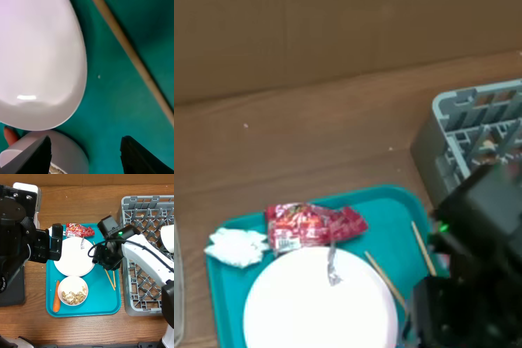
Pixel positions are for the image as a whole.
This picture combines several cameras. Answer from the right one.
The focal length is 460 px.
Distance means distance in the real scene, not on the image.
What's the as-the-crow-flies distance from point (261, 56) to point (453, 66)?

That's roughly 33.8 cm.

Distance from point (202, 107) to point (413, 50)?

Somewhere around 36.0 cm.

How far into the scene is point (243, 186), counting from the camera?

65.0 cm from the camera.

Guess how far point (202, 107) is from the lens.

About 71.9 cm from the camera.

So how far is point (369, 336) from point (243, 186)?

Roughly 27.1 cm in a straight line.

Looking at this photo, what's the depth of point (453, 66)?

The depth is 81.8 cm.

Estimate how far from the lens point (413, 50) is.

Depth: 78.1 cm.

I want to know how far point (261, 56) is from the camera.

Somewhere near 69.0 cm.

